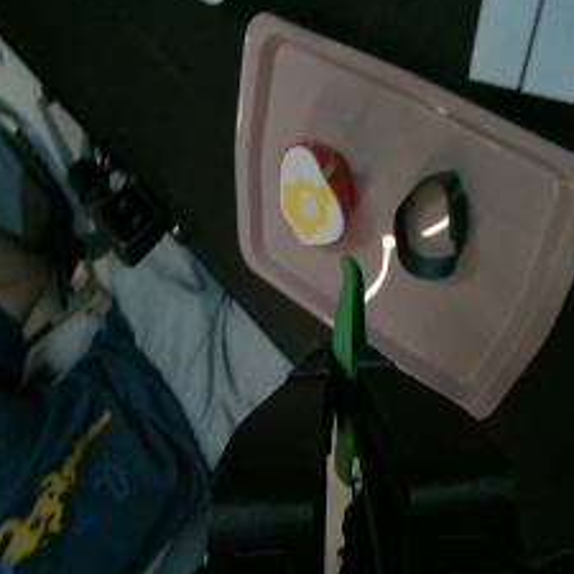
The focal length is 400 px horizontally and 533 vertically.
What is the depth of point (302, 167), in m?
0.244
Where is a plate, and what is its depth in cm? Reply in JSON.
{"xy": [534, 205], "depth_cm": 21.6}
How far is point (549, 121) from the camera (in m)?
0.200
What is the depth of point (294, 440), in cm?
8.4
